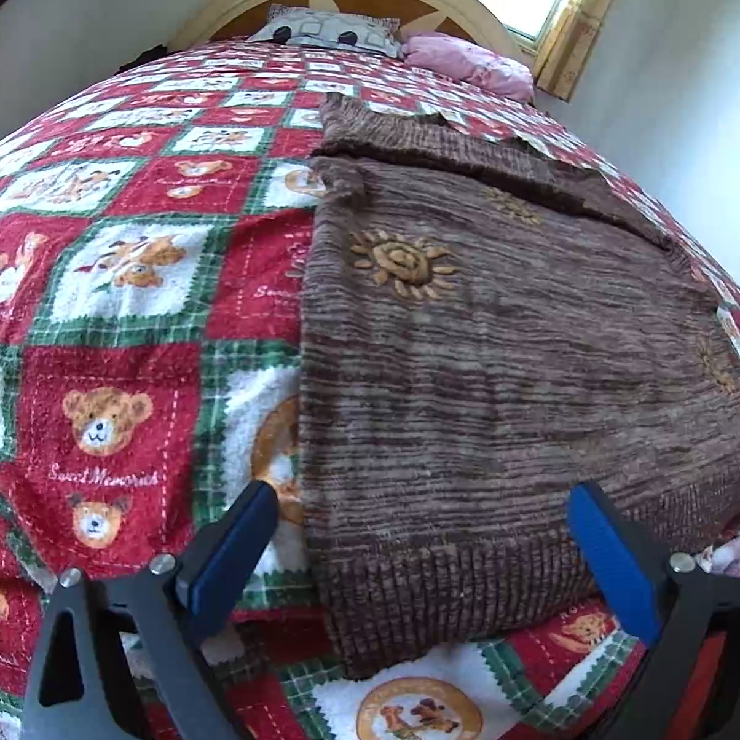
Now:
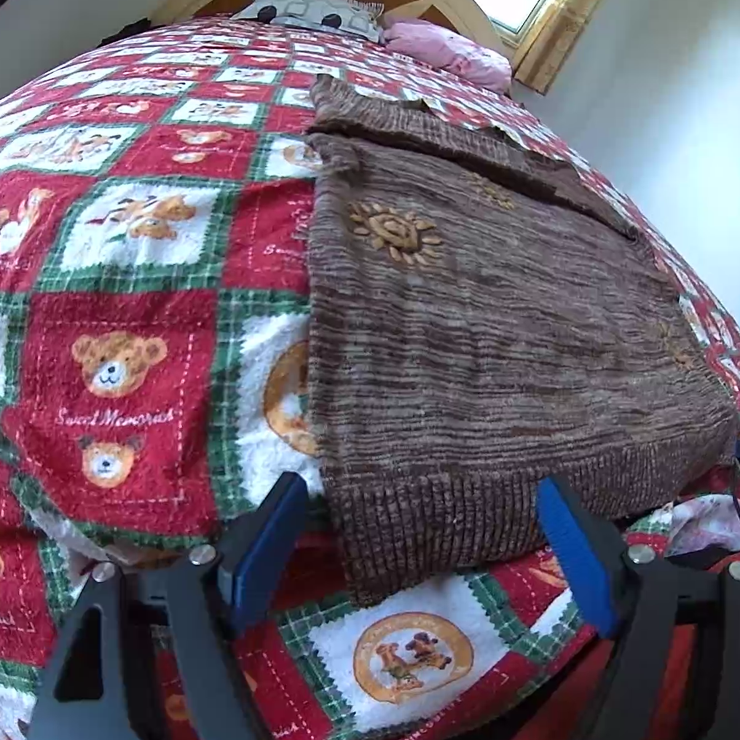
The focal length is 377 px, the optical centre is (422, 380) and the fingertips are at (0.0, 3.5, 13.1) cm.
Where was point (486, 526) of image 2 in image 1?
[499, 597]
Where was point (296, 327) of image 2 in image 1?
[284, 382]
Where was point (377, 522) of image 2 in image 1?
[370, 599]
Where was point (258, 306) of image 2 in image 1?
[243, 359]
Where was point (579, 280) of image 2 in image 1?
[612, 301]
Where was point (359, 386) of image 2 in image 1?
[355, 446]
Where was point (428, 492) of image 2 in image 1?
[430, 565]
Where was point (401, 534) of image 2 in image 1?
[397, 611]
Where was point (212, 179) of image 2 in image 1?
[206, 215]
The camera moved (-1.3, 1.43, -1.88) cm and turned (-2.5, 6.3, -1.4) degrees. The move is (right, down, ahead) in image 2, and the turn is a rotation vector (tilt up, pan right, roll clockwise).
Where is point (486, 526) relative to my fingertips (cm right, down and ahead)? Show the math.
Same point in image 1: (499, 597)
Lens distortion: too large to triangulate
Estimated depth ≈ 14.1 cm
Right of the camera ≈ 2.6 cm
Down from the camera ≈ 5.8 cm
From the fingertips = (right, down, depth) - fingertips = (2.6, 5.8, 14.1) - (0.0, 3.5, 13.1) = (2.6, 2.3, 1.0) cm
Between the fingers? no
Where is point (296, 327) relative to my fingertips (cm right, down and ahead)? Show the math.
Same point in image 1: (284, 382)
Lens distortion: small
Corrected for the turn = (284, 382) rotated by (2.5, -6.3, 1.4) degrees = (235, 361)
Disparity in x = 235 - 296 = -61 px
Pixels from centre = 235 - 422 = -187 px
Depth = (focal length * move right - pixels from centre * move ahead) / disparity = (377 * (-1.3) - (-187) * (-1.88)) / (-61) = (-490.1 - 351.56) / (-61) = -841.66 / (-61) = 13.8 cm
Right of the camera ≈ -4.8 cm
Down from the camera ≈ -2.0 cm
From the fingertips = (right, down, depth) - fingertips = (-4.8, -2.0, 13.8) - (0.0, 3.5, 13.1) = (-4.8, -5.5, 0.7) cm
Between the fingers? no
